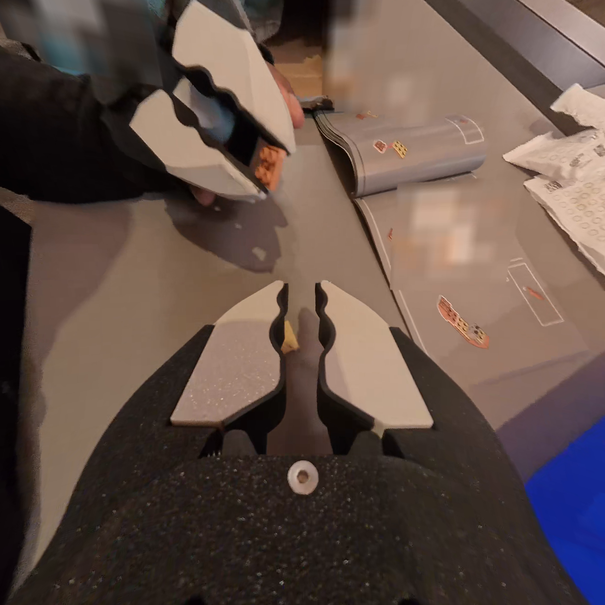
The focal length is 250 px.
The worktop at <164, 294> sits 22.1 centimetres from the camera.
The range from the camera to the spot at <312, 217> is 24.8 centimetres.
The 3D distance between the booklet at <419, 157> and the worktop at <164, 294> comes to 25.9 centimetres.
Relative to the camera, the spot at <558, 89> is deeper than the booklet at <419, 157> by 8.0 centimetres.
